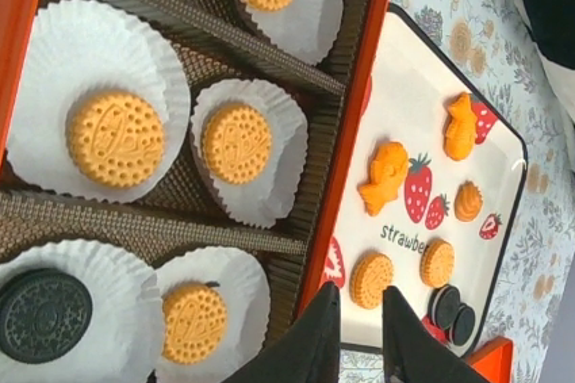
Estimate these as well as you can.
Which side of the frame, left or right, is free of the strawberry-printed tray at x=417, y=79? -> Left
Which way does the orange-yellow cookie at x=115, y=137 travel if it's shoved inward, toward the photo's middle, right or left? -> Right
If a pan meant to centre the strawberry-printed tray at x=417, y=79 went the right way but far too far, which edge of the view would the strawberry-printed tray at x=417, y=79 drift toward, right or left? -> Left
